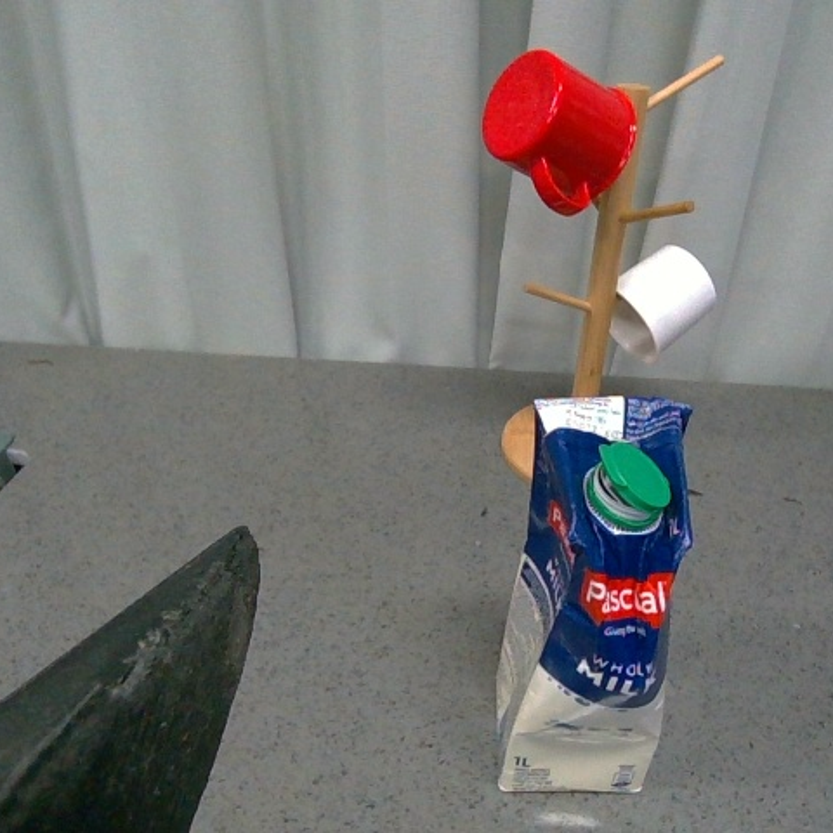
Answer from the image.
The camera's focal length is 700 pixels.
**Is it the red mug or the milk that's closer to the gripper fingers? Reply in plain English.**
The milk is closer.

